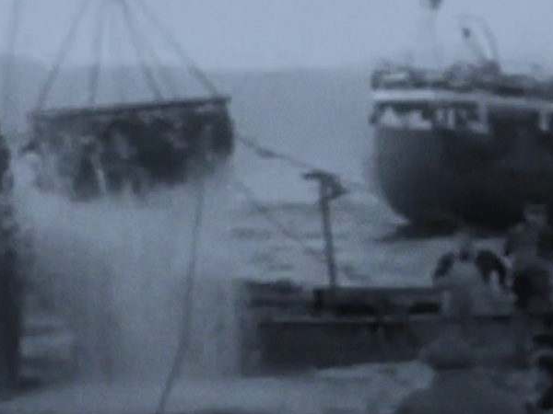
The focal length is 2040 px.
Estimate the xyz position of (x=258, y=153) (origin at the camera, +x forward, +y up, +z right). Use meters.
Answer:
(28.61, 0.75, -0.25)

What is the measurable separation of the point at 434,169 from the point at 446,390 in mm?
45352

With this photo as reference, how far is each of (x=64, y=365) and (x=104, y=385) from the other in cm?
154

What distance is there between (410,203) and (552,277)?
107 feet

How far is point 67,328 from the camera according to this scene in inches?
1398

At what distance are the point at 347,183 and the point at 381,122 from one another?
84.8 feet

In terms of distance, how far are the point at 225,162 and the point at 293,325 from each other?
8650 mm

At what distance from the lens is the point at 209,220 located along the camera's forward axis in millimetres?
43822

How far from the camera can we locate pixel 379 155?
181ft

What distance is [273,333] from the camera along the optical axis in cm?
2814

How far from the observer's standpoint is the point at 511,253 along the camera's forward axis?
23927 millimetres

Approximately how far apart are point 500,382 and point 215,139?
2684 cm

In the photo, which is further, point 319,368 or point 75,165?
point 75,165

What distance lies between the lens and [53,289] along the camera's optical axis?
3692 centimetres

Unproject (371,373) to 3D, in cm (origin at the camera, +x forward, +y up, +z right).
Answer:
(2812, -228, 130)

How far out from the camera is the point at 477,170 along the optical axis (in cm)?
5267

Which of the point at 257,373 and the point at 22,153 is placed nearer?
the point at 257,373

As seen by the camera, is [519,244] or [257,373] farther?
[257,373]

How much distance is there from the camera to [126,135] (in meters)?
36.1

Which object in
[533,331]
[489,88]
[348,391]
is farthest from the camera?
[489,88]

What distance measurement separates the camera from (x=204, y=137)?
3610 cm

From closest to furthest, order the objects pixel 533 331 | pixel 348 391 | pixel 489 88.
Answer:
1. pixel 533 331
2. pixel 348 391
3. pixel 489 88

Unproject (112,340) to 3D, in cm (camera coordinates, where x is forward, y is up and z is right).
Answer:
(3236, -213, -259)
